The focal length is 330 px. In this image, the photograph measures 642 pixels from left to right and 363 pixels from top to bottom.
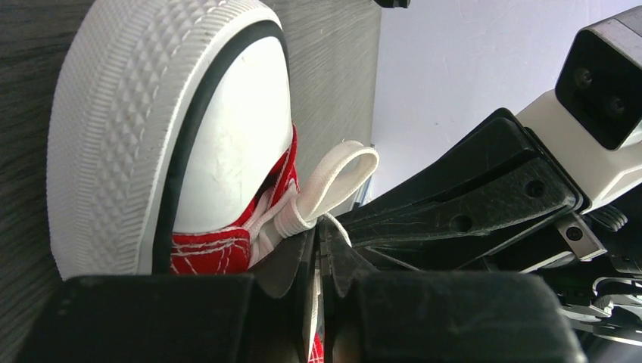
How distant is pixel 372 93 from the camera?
0.62 metres

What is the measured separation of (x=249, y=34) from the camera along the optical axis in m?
0.07

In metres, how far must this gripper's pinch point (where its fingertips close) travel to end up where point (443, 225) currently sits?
0.06

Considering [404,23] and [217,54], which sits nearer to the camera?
[217,54]

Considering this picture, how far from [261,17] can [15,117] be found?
0.06 meters

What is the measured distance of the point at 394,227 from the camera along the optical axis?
0.511 feet

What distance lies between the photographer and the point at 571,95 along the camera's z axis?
14.7 cm

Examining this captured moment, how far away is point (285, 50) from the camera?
0.09 m

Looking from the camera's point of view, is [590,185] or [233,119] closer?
[233,119]

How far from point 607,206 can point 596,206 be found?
44 mm

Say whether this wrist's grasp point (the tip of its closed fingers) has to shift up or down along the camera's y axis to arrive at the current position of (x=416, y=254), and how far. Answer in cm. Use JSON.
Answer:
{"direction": "down", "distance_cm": 1.9}

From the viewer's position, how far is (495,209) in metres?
0.14

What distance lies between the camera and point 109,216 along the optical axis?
0.207ft

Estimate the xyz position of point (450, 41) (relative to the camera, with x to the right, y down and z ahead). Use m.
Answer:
(0.238, -0.257, 0.595)

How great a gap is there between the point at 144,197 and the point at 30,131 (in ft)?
0.12

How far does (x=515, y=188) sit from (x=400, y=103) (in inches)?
22.55

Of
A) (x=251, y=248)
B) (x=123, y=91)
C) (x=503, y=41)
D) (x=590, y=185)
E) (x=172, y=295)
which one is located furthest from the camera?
(x=503, y=41)

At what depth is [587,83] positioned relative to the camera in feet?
0.45

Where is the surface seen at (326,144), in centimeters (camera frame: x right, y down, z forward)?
(0.6, -3.9, 33.7)

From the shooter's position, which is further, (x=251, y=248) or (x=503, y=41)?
(x=503, y=41)

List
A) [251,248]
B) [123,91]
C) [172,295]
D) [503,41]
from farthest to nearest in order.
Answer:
[503,41] → [251,248] → [123,91] → [172,295]

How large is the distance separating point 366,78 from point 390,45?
0.16m

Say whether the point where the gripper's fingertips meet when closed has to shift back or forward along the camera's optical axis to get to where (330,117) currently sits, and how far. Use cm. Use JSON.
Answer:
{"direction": "forward", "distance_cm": 18.5}

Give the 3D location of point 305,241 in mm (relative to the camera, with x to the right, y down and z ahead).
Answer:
(-5, 20, 109)

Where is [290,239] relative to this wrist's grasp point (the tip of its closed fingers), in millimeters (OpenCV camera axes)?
(-7, 1, -38)

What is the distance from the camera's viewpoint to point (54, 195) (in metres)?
0.07

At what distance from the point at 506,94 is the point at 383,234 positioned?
0.59 meters
